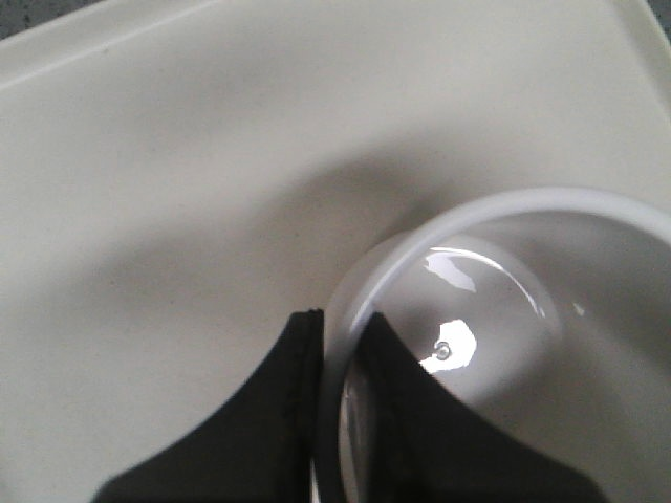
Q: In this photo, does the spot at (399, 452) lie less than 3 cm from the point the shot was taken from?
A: no
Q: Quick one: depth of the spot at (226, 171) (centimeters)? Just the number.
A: 18.3
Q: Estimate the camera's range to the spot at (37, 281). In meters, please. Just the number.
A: 0.170
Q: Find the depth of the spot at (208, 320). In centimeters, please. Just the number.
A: 17.7
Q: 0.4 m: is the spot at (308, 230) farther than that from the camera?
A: no
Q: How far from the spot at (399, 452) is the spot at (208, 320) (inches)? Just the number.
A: 4.7
